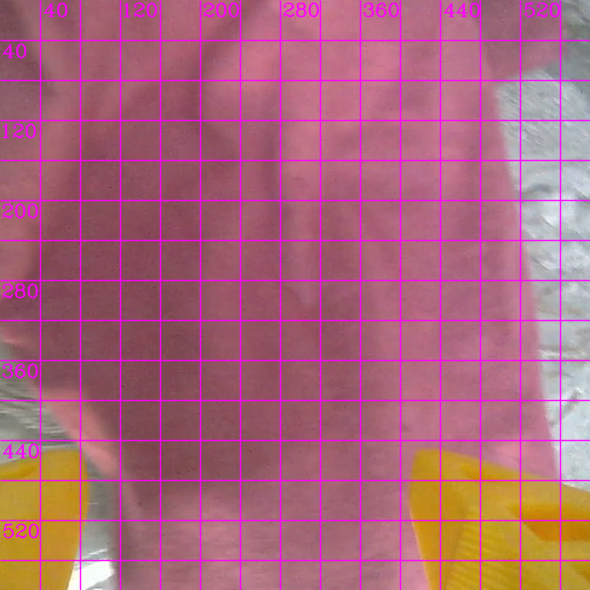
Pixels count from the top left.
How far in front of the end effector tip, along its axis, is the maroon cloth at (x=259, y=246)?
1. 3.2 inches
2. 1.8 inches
1
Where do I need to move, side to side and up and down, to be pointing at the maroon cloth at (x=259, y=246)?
Right 0.2 inches / up 0.7 inches.
